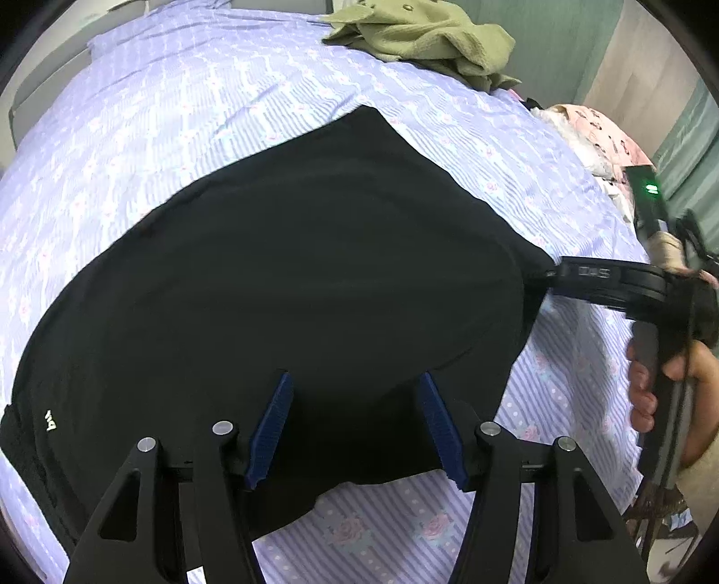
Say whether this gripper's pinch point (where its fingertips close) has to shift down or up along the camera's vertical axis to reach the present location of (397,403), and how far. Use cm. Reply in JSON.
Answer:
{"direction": "down", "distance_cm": 2.3}

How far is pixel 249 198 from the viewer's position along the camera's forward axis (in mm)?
195

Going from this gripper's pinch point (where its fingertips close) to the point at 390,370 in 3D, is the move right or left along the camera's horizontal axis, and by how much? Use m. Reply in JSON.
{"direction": "right", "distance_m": 0.021}

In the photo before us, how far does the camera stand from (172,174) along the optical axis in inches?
8.44

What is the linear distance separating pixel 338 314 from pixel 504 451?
0.409ft

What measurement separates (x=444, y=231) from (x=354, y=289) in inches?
3.67

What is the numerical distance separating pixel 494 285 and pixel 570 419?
143 millimetres

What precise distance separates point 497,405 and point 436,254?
0.387 feet

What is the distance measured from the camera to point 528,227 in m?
0.252

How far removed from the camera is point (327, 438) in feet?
0.473

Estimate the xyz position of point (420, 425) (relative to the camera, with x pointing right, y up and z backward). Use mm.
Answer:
(39, -72, -153)

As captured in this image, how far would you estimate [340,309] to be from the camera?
0.560 ft

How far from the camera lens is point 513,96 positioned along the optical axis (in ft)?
1.440

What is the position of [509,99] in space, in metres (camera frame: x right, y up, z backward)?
(0.355, 0.476, -0.425)

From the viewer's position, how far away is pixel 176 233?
0.177 m

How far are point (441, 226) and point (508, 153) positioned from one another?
23.7cm

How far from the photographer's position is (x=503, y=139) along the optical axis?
0.324 meters

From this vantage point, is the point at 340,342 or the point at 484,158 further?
the point at 484,158

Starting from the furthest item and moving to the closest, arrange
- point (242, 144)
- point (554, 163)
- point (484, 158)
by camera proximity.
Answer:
point (554, 163), point (484, 158), point (242, 144)

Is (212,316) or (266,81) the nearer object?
(212,316)

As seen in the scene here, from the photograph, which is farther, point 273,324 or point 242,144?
point 242,144

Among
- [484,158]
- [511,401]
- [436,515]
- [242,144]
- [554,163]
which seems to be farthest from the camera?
[554,163]

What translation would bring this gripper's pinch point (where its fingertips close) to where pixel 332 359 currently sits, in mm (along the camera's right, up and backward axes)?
(-14, 3, -29)

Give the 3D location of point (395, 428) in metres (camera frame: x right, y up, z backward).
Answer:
(0.024, -0.073, -0.151)

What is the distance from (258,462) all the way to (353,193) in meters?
0.198

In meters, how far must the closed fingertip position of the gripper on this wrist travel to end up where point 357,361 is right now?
0.030

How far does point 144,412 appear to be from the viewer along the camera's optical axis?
0.129 meters
